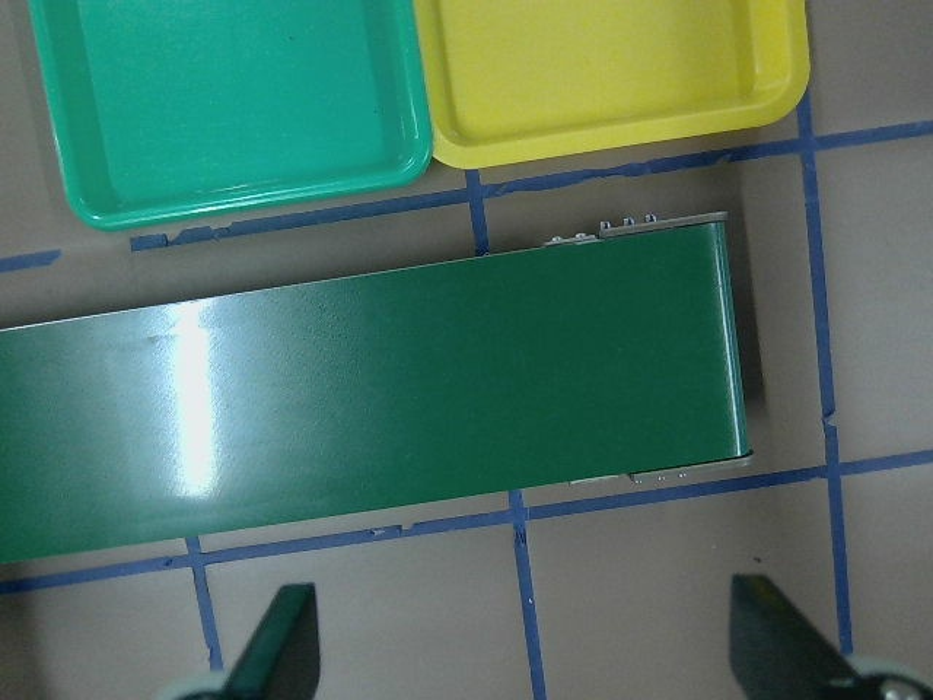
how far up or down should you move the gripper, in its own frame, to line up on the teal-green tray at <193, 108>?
Up 0.190 m.
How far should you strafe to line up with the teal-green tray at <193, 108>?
Left 0.205 m.
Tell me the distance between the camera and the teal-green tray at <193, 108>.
0.471 m.
